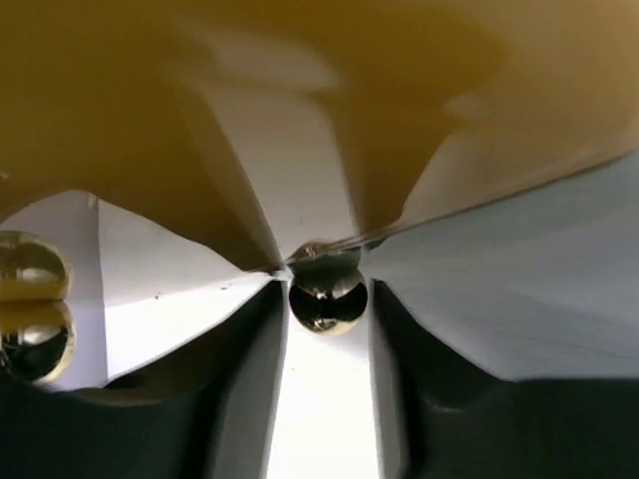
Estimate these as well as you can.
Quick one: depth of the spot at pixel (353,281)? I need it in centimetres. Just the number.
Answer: 14.6
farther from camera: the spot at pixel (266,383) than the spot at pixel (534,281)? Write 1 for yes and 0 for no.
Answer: 0
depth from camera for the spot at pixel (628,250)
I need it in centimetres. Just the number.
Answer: 12.8
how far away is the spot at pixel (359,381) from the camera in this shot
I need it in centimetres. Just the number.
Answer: 23.2
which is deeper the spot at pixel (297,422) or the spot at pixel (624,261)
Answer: spot at pixel (297,422)
